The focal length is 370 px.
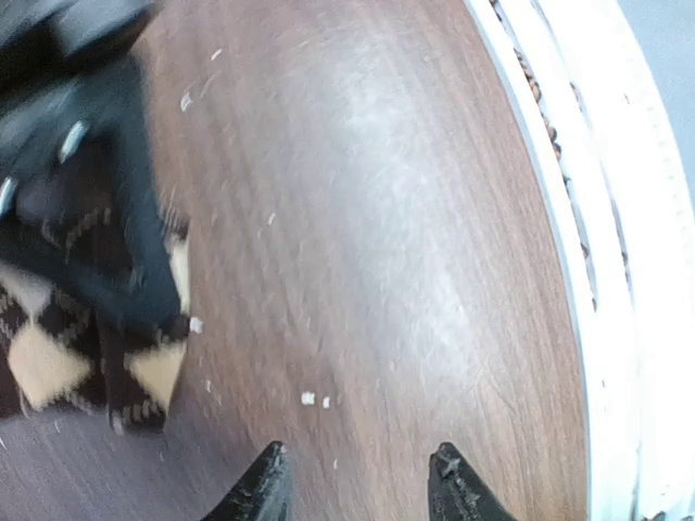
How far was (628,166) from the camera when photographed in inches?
6.22

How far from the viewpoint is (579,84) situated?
152 mm

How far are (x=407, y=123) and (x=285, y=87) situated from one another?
51mm

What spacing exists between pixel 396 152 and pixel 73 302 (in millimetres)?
133

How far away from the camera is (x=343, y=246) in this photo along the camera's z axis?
0.135 m

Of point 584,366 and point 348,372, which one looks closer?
point 348,372

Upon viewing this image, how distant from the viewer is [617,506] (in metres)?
0.169

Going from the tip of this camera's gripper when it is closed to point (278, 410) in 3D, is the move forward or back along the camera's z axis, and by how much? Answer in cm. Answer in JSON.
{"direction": "forward", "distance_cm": 3.9}

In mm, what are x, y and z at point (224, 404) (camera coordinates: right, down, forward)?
(-51, 51, 128)

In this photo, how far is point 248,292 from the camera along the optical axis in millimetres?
129

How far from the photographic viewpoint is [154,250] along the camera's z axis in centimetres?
9.5

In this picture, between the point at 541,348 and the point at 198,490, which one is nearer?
the point at 198,490

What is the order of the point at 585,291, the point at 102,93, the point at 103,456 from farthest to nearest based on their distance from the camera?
the point at 585,291 > the point at 103,456 > the point at 102,93

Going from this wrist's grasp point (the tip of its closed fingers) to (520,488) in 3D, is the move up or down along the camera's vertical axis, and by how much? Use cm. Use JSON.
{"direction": "down", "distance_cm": 5.9}

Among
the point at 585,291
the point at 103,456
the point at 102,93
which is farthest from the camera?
the point at 585,291

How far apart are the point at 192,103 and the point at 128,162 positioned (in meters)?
0.061

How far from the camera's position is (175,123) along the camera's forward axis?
0.400 ft

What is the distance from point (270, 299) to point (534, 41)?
17.9 centimetres

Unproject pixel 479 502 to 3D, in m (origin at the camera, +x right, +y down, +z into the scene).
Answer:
(0.025, 0.047, 0.062)

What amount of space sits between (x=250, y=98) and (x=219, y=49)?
0.093 ft

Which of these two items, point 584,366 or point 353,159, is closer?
point 353,159

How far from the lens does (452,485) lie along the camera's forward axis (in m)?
0.071

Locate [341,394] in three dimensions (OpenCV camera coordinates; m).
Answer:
(-0.006, 0.047, 0.136)

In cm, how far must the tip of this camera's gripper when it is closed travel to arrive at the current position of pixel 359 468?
5.3

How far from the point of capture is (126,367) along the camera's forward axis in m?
0.100

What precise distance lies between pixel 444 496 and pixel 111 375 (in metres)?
0.107

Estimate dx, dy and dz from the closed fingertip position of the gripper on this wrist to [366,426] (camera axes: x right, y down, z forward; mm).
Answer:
(3, 9, 45)
